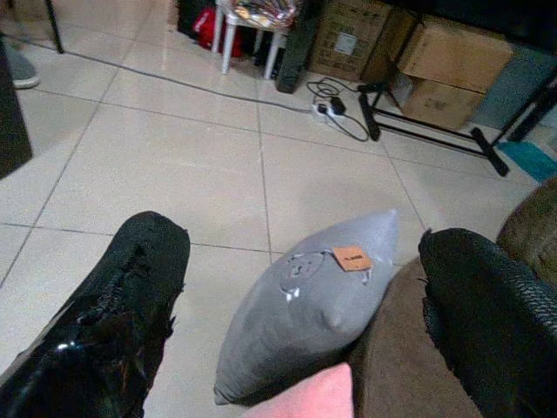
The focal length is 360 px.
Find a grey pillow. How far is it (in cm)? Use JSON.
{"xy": [305, 300], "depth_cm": 44.5}
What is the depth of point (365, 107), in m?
1.64
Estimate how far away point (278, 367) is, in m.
0.51
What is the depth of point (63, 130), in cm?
104.8
